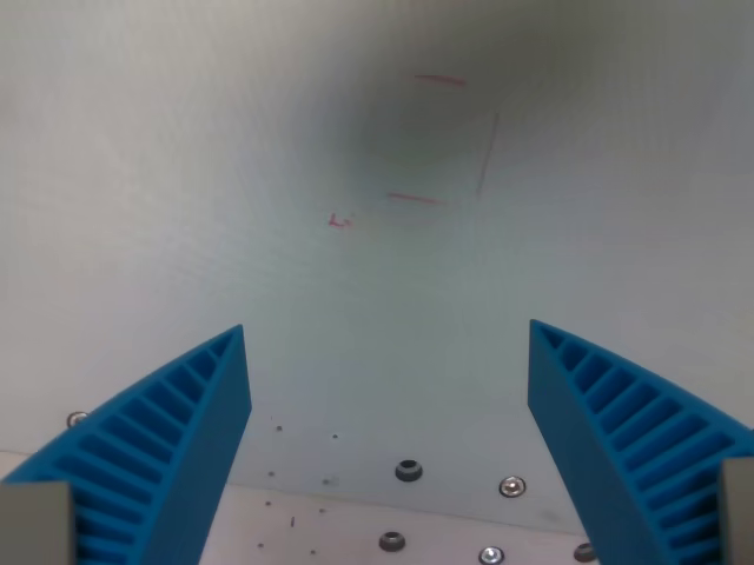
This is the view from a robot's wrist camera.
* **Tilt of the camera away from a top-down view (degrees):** 24
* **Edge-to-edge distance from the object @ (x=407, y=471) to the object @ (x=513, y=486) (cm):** 5.2
